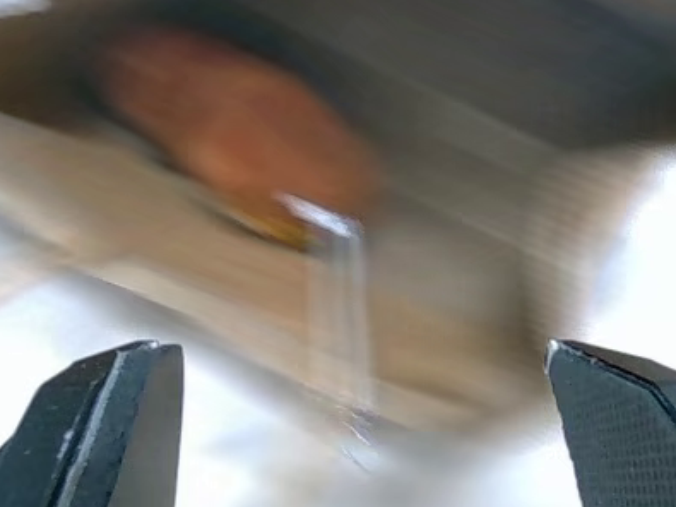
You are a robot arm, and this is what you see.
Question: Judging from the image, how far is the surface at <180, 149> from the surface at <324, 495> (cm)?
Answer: The distance is about 11 centimetres.

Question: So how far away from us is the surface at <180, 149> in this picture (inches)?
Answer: Approximately 8 inches.

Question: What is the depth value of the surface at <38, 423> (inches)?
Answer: 3 inches, roughly.

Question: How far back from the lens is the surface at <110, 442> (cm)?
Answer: Depth: 7 centimetres.

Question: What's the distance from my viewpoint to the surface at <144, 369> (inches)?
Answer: The surface at <144, 369> sits about 3 inches away.

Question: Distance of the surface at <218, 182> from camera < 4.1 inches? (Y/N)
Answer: N

